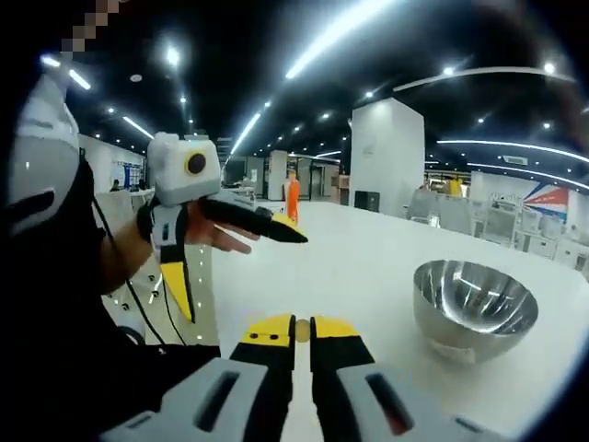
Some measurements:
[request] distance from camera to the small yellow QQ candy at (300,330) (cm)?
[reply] Looks like 10 cm.
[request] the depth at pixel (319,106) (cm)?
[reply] Pixel (319,106) sits about 364 cm away.
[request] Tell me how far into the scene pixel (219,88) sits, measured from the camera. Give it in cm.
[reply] I'd estimate 291 cm.
